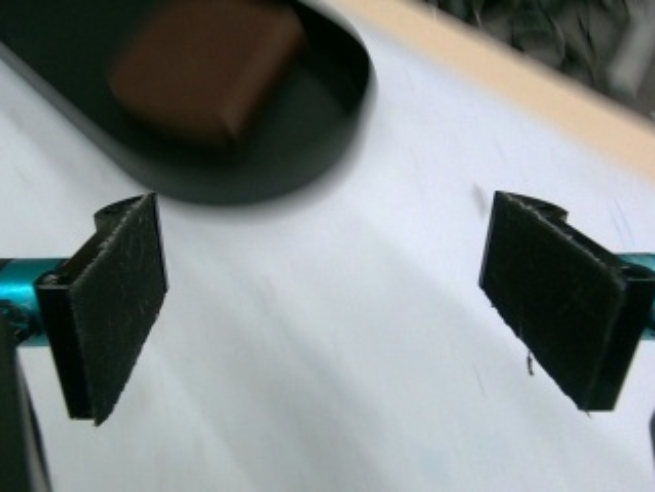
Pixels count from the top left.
Find the tray. Give the pixel, then the depth in inches. 316,113, 10.2 in
